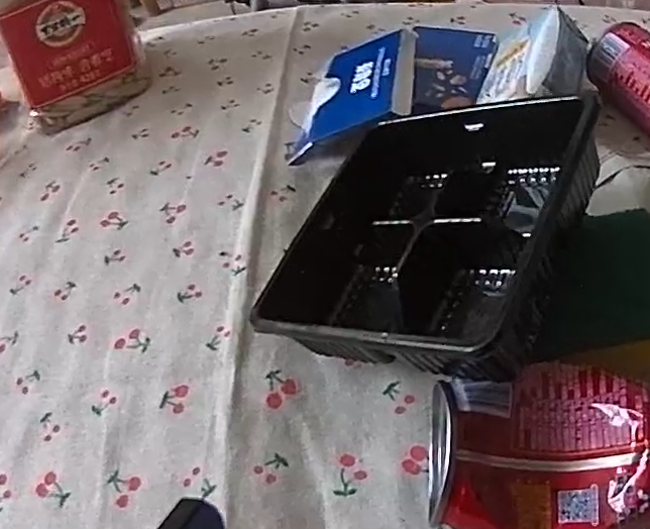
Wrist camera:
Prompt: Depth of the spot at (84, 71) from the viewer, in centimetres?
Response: About 38.3 cm

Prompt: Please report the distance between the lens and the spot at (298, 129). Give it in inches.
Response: About 14.2 in

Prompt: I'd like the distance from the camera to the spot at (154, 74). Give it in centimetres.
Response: About 43.1 cm

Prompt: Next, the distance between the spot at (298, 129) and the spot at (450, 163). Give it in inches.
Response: About 4.8 in

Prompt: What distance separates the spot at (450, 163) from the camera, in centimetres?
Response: About 26.7 cm

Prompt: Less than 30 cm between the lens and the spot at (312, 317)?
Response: Yes

